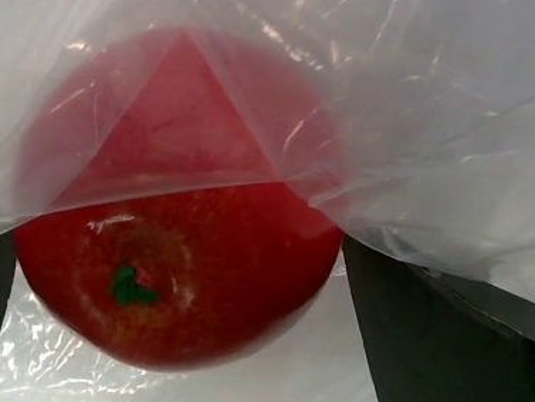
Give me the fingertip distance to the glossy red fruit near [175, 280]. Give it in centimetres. 3.4
